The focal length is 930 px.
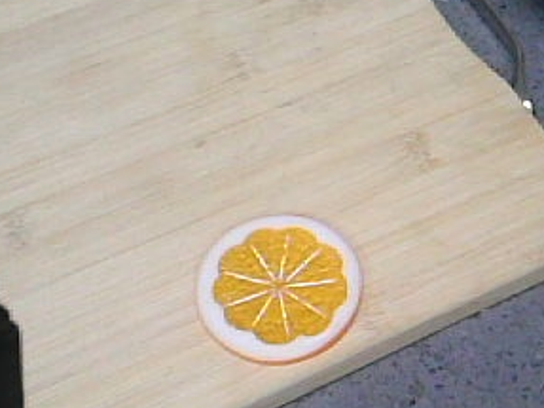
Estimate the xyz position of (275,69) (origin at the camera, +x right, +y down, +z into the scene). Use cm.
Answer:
(0.2, -5.7, 39.0)

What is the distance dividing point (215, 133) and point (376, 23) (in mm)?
87

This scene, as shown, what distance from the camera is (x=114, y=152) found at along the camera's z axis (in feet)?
1.231

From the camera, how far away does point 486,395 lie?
317 mm

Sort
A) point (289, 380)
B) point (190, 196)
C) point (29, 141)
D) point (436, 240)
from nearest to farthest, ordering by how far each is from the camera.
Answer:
point (289, 380) → point (436, 240) → point (190, 196) → point (29, 141)

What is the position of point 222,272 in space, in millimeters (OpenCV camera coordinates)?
(-17, 24, 336)

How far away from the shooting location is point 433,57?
0.384m

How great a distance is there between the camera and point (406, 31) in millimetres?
394

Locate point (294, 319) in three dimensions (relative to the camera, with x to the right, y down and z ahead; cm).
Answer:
(0.8, 4.0, 32.2)

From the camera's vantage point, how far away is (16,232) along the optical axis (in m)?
0.360

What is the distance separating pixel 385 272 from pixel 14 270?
135 millimetres

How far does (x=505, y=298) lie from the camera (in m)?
0.332

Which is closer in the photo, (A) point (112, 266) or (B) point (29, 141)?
(A) point (112, 266)

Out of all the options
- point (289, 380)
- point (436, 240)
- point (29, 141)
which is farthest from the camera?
point (29, 141)

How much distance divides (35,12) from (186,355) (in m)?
0.186

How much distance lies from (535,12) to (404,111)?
0.306ft

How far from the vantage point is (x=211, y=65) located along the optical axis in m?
0.395

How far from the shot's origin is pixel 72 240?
0.355 m

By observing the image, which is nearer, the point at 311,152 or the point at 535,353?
the point at 535,353

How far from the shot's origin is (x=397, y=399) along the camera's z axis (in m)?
0.320

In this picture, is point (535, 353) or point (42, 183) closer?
point (535, 353)

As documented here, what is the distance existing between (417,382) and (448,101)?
0.377 feet
